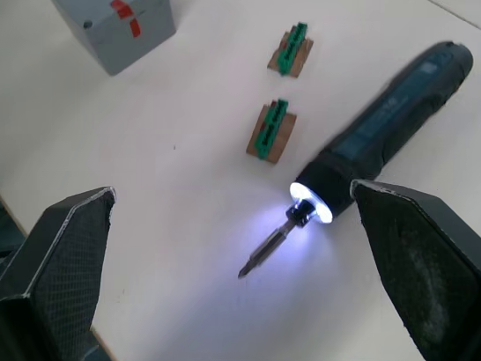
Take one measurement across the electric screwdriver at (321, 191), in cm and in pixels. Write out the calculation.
Real size: about 23.4 cm
Edges: (239, 274), (465, 48)
Size in pixels = sqrt((465 - 239)^2 + (274 - 48)^2) = 320 px
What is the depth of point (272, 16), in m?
0.313
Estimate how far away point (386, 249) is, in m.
0.086
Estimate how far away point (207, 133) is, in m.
0.278
